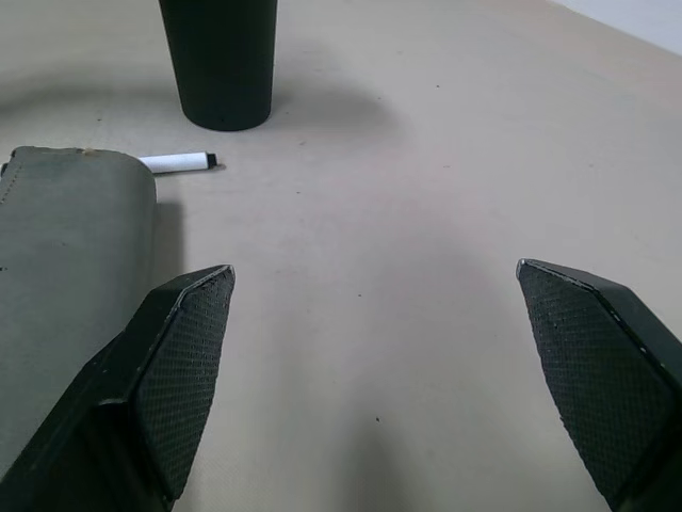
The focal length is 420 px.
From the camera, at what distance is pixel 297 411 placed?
0.483ft

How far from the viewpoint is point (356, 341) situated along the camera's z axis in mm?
171

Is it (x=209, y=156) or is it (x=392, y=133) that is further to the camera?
(x=392, y=133)

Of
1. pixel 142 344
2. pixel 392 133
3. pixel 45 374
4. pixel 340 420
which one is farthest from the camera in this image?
pixel 392 133

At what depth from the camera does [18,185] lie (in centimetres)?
16.8

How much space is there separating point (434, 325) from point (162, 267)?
12.3 centimetres

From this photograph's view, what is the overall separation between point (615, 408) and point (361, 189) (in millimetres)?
198

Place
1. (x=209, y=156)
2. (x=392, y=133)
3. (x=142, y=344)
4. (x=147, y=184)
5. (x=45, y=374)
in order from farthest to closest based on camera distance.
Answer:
(x=392, y=133) → (x=209, y=156) → (x=147, y=184) → (x=45, y=374) → (x=142, y=344)

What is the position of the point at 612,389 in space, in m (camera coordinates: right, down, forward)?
(0.045, 0.022, 0.068)

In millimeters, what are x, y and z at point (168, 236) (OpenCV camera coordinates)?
(-82, -9, 205)

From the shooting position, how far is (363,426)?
14.6 cm

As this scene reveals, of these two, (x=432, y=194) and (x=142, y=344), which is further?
(x=432, y=194)

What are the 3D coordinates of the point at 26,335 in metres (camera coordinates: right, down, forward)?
(-0.091, 0.024, 0.122)

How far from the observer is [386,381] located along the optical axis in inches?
6.29

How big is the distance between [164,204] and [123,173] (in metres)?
0.034

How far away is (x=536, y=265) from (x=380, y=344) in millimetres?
88

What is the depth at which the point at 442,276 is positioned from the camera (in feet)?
0.672

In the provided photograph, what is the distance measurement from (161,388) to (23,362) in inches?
3.22

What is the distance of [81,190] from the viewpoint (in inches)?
6.82

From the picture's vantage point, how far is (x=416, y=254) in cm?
21.5

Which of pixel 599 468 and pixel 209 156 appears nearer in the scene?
pixel 599 468

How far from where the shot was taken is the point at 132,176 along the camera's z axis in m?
0.192

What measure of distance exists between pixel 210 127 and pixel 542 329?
251 millimetres
